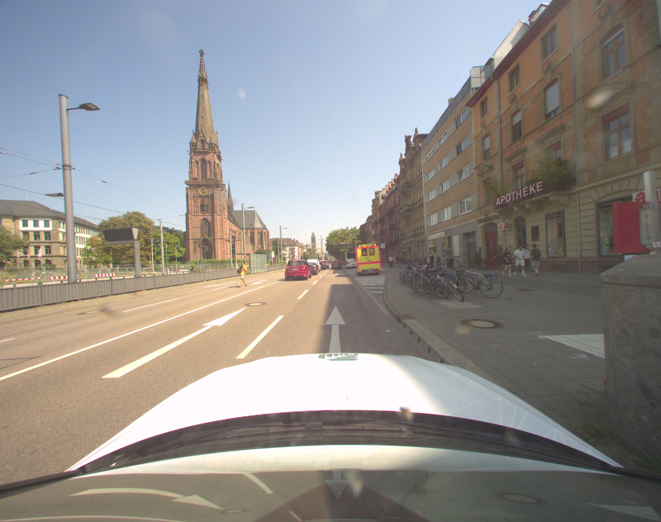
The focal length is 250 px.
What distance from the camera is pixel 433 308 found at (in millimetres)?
6823

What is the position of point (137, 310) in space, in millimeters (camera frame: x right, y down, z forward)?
(-7180, 1813, 8980)

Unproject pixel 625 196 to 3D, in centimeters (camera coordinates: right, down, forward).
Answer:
(1305, -282, 1112)

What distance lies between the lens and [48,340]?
5375 millimetres

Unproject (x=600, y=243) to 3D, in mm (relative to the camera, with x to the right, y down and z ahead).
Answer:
(13007, -781, 12115)

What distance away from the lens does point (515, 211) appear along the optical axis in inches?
708

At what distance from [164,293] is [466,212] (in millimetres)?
26556

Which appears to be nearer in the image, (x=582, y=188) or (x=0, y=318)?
(x=0, y=318)

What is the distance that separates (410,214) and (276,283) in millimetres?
30543

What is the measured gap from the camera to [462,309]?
646 cm

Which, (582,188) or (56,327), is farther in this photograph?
(582,188)

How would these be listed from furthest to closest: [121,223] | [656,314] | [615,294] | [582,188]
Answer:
1. [121,223]
2. [582,188]
3. [615,294]
4. [656,314]

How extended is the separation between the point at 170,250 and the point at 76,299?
7911 cm

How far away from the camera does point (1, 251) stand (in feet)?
201

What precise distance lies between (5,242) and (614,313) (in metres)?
99.4

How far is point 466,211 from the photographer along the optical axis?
82.2 feet

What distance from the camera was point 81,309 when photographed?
1021 cm

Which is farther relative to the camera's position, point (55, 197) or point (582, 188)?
point (582, 188)

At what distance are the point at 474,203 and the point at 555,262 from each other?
391 inches

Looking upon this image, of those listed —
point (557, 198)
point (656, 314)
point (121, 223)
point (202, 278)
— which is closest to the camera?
point (656, 314)

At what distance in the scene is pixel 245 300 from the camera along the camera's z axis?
32.0 feet

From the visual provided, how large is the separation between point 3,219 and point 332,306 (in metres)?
120

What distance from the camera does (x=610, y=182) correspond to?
38.3 ft
